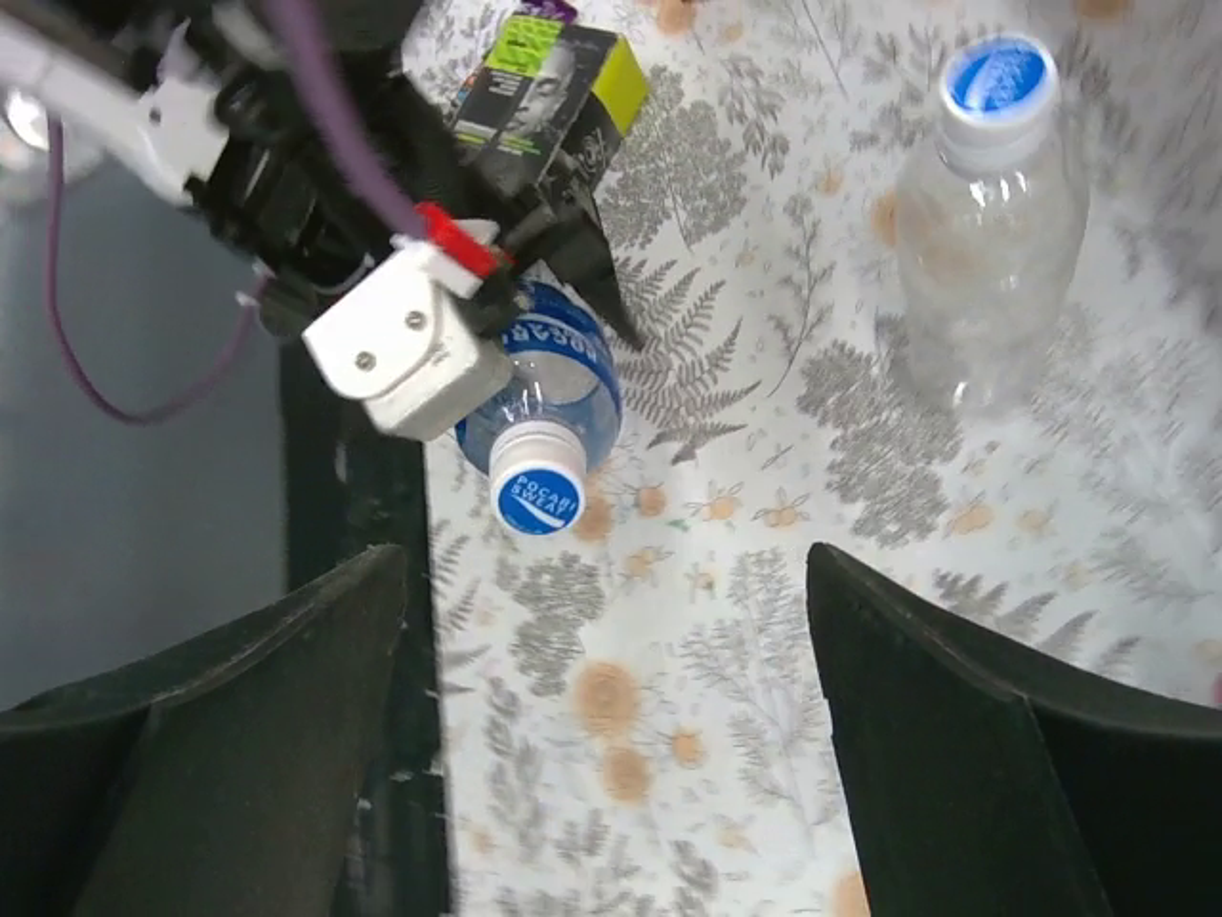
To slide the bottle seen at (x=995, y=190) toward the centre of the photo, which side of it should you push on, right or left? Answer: right
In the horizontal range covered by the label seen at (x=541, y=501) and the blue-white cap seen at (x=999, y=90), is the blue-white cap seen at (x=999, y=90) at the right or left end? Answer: right
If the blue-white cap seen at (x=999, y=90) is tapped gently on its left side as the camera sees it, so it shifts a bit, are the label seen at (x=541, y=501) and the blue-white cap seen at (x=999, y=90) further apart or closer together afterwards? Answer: further apart
